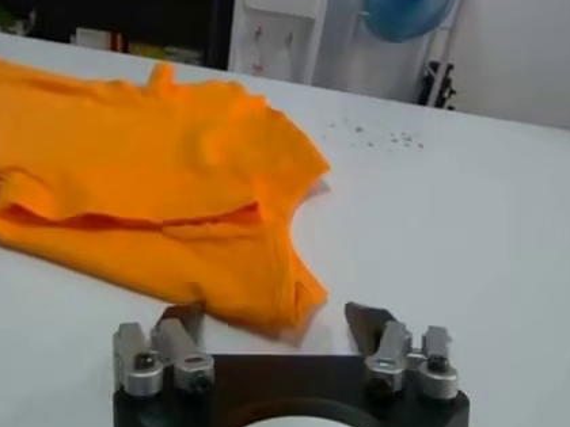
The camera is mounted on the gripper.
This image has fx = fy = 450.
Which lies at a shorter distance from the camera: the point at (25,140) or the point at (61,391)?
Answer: the point at (61,391)
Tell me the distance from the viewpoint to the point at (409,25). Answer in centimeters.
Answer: 142.0 cm
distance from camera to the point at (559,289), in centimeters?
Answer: 30.2 cm
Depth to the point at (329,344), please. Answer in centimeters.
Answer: 22.4 cm
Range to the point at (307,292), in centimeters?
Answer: 24.7 cm
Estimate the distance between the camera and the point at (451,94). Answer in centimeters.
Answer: 177.9 cm
